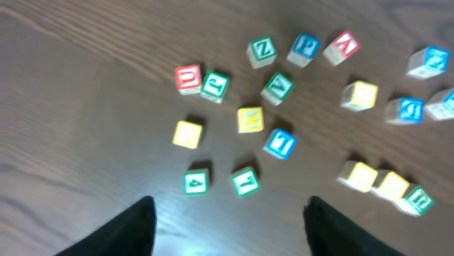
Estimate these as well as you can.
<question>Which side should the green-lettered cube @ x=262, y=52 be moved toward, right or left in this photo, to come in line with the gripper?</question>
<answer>left</answer>
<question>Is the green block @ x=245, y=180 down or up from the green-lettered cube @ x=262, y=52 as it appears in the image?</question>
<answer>down</answer>
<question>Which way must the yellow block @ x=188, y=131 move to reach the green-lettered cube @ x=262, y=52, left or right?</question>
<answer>right</answer>
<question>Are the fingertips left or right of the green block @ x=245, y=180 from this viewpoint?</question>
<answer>left</answer>
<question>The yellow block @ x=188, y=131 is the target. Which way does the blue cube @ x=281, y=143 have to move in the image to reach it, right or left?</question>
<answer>left</answer>
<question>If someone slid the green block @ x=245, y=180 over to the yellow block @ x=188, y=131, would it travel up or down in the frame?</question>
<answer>up</answer>
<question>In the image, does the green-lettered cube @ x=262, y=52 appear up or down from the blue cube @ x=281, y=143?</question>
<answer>up</answer>
